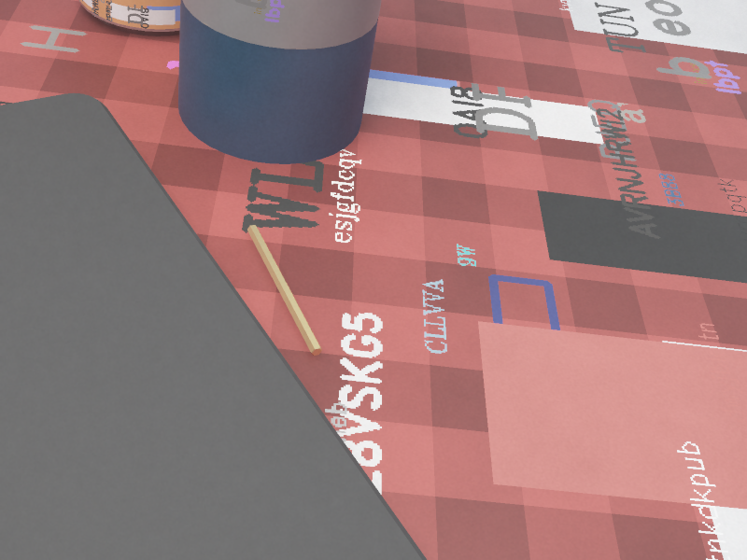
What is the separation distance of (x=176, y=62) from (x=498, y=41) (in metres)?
0.12

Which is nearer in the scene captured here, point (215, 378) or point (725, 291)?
point (215, 378)

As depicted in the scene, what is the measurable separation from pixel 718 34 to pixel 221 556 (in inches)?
12.96

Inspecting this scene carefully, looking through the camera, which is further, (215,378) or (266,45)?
(266,45)

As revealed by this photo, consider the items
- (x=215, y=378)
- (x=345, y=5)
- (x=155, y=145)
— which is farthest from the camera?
(x=155, y=145)

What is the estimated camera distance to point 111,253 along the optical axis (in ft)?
0.85

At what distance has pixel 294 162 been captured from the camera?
1.050 feet

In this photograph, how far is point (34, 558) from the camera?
19.4cm

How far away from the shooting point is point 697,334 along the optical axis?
28.8cm

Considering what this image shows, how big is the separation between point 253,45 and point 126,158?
4.8cm

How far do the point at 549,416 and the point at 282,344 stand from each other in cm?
6.9

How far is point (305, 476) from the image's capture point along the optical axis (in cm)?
21.7

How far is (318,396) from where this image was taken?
25.1cm

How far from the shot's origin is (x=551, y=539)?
22.9 centimetres

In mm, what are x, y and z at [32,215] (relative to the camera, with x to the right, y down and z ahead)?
(-88, -17, 267)

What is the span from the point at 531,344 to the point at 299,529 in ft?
0.31

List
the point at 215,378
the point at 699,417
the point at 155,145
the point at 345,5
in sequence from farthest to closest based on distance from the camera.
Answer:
the point at 155,145 > the point at 345,5 > the point at 699,417 > the point at 215,378

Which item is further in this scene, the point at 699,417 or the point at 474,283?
the point at 474,283

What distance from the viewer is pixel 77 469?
210 millimetres

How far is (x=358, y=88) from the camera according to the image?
31.9cm

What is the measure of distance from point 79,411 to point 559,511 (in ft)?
0.36

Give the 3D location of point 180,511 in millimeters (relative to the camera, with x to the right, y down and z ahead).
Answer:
(-38, 46, 207)

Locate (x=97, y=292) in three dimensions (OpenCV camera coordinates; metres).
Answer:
(-0.066, 0.003, 0.249)
